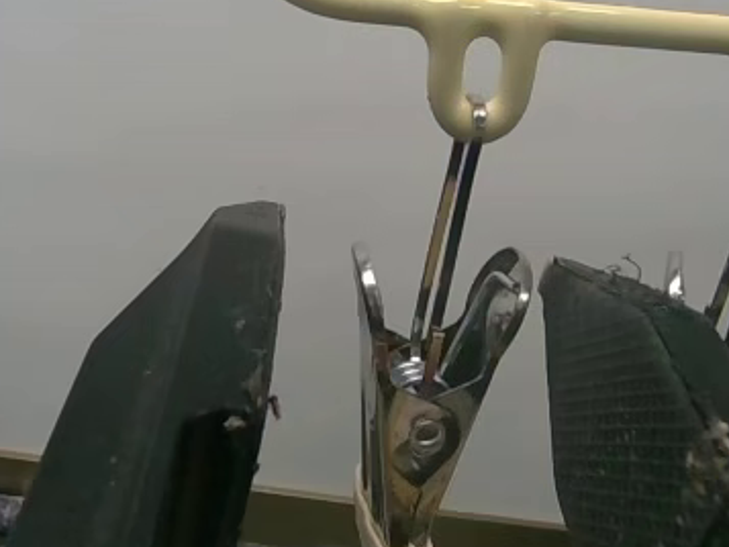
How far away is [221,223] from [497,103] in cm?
9.6

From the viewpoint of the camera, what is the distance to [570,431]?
0.091 metres

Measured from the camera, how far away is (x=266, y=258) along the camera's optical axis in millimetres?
82

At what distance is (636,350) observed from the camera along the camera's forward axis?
0.079 metres

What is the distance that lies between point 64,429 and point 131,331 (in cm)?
1.1

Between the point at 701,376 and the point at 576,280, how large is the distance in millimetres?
27

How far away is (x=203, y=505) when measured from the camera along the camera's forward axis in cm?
6.4

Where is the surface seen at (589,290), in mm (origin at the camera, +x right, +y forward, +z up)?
(26, 94, -2)

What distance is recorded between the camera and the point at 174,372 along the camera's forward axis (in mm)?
66

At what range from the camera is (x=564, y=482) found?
91 millimetres

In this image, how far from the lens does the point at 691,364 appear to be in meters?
0.073

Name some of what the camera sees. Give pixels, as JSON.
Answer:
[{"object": "outermost clip", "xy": [425, 425]}]

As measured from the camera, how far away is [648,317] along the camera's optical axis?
8.0 cm

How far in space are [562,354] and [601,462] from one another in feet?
0.062

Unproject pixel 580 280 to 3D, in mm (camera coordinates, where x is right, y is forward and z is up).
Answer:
(26, 97, -1)
